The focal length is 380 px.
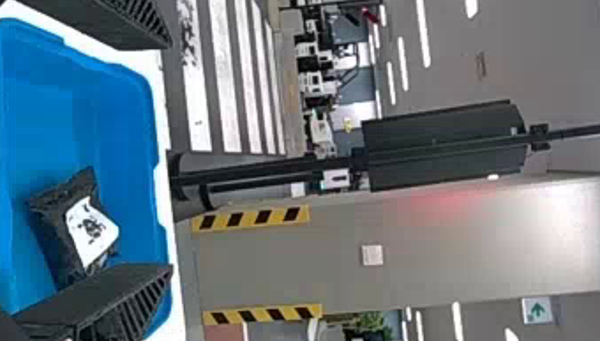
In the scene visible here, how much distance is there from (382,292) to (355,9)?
20.479 feet

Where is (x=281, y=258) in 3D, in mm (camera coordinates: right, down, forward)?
(-118, 571, 2517)

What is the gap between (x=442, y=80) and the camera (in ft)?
19.497

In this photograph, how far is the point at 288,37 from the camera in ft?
25.305

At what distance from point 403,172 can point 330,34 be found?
25.890ft

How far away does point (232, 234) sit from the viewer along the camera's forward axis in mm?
2554

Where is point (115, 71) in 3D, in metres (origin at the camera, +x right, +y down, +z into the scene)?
(-0.222, -0.119, 0.461)

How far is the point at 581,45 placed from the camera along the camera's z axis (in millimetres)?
2460

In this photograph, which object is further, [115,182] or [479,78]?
[479,78]

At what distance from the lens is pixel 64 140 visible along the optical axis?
18.15 inches

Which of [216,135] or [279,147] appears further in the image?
[279,147]

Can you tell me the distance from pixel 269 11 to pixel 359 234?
5.272 metres

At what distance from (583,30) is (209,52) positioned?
2.792 meters

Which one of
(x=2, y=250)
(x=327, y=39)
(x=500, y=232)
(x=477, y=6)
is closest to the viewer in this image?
(x=2, y=250)

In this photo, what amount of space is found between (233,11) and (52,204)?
4230 millimetres

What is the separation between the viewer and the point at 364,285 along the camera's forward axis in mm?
2458

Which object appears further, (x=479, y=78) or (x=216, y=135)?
(x=479, y=78)

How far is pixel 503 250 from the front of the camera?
2352 mm

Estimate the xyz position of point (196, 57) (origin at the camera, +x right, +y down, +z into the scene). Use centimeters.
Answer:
(-80.6, -88.6, 298.4)

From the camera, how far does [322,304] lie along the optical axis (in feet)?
8.174

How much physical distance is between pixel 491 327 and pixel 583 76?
126.30 inches

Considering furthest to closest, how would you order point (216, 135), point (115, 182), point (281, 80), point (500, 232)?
point (281, 80) → point (216, 135) → point (500, 232) → point (115, 182)

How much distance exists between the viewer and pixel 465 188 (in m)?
2.489
